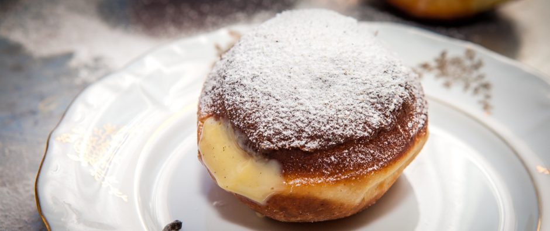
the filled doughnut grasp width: 8.3 cm
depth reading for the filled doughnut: 23.5 cm
